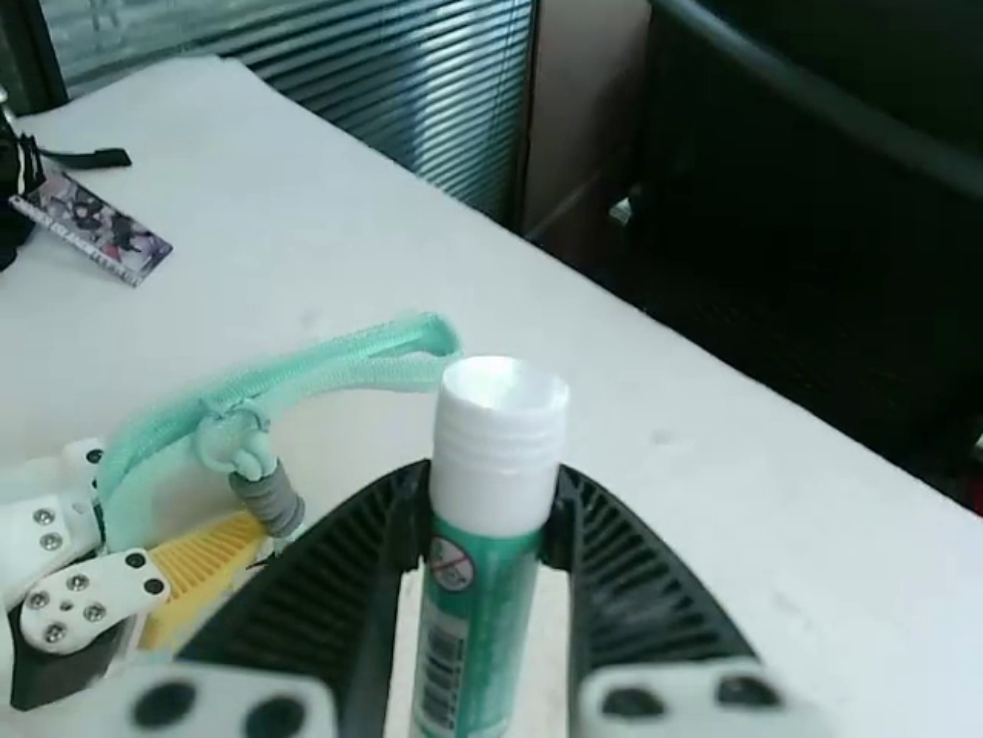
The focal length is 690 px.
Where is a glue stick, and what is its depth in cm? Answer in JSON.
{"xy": [499, 429], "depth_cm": 11.6}
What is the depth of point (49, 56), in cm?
59.9
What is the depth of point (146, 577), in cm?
20.9
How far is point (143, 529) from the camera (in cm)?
21.9
